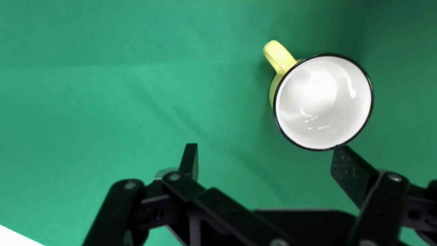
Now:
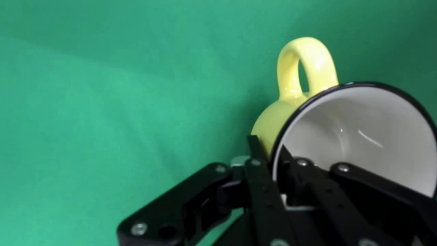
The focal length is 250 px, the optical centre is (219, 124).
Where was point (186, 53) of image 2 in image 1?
[174, 37]
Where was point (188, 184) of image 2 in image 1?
on the gripper
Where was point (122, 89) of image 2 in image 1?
[138, 78]
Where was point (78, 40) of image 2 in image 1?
[99, 52]
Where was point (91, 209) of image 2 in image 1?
[146, 165]
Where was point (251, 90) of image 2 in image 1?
[229, 50]
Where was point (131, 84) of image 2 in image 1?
[143, 72]
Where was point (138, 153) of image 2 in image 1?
[164, 119]
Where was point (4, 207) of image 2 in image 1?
[93, 175]
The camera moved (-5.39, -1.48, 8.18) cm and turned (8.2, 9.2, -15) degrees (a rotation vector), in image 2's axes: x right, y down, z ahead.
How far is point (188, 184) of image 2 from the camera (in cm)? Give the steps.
In image 1: it moves with the camera, so can't triangulate
Estimated depth ≈ 10.7 cm
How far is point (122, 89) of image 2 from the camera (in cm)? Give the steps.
In image 1: (138, 78)
Lens distortion: small
With the camera's turn undone = (138, 78) rotated by (-8.2, -9.2, 15) degrees = (105, 87)
Disparity in x = 105 − 122 = -17 px
Pixels from centre = 105 − 219 = -114 px
Depth = (focal length × move right − pixels from centre × move ahead) ÷ disparity = (250 × (-5.39) − (-114) × 8.18) ÷ (-17) = (-1347.5 − (-932.52)) ÷ (-17) = -414.98 ÷ (-17) = 24.4 cm
